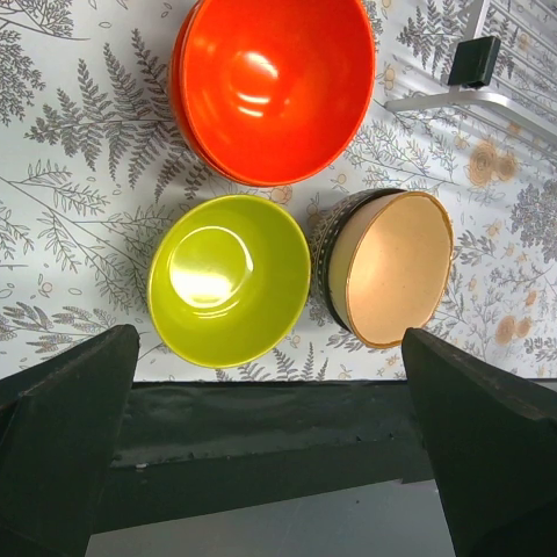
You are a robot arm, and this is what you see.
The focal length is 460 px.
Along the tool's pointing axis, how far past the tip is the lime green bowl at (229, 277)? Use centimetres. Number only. 13.3
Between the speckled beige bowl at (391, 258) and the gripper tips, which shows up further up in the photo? the speckled beige bowl at (391, 258)
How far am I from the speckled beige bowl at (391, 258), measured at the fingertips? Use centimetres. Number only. 24.6
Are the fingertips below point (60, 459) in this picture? nope
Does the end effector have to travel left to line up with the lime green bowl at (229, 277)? yep
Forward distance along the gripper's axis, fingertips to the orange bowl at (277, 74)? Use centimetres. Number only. 18.2
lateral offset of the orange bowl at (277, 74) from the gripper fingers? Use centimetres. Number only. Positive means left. -0.3
